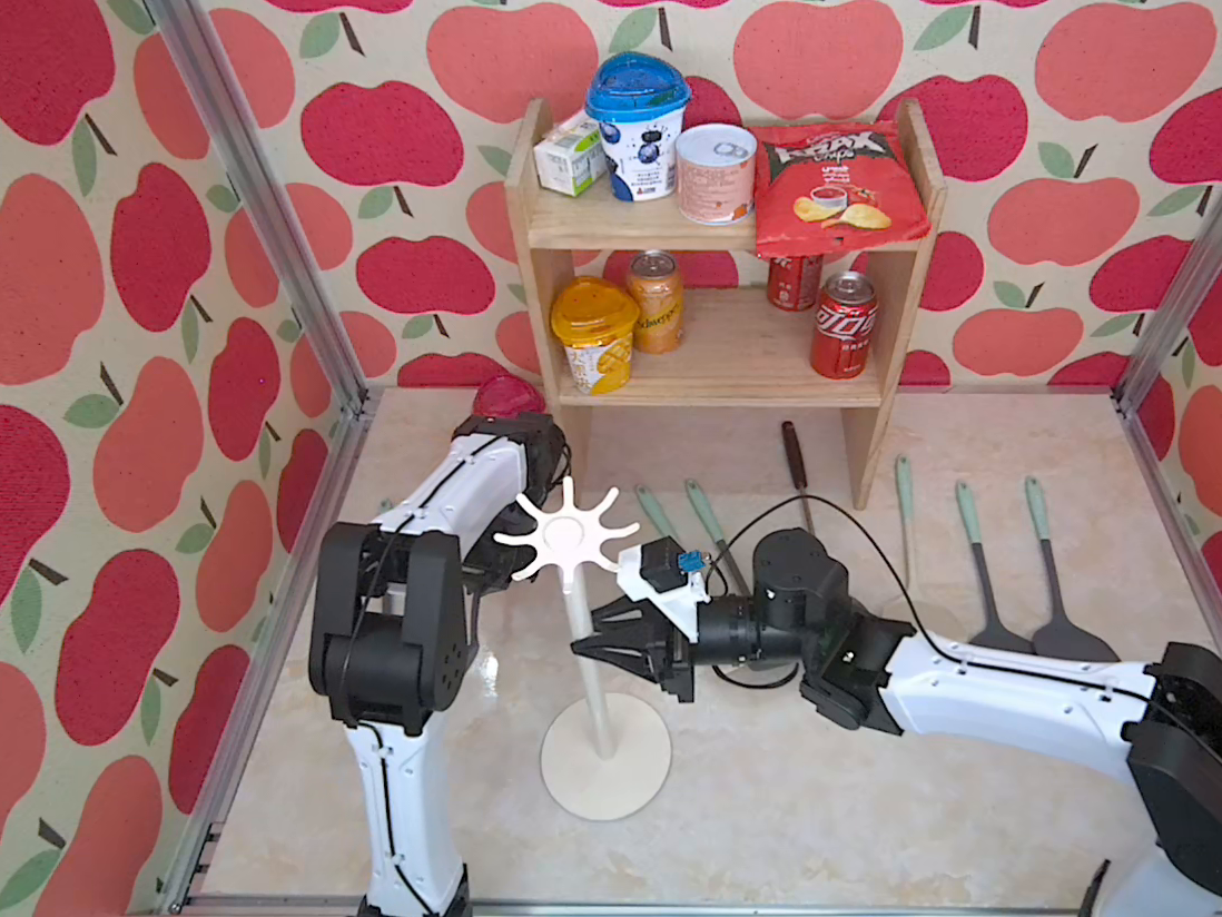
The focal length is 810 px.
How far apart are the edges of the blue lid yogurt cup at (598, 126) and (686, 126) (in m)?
0.080
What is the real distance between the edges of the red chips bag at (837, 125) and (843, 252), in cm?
15.7
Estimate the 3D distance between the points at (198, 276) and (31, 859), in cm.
58.3
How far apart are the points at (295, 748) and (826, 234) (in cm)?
78.5
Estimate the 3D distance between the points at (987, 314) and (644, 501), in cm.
56.1
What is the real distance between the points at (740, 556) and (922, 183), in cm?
50.2
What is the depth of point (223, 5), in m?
0.852
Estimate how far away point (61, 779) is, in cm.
70.2
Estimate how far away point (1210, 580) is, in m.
1.083
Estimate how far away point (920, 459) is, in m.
1.157
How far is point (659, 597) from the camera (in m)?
0.615
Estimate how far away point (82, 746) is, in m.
0.727
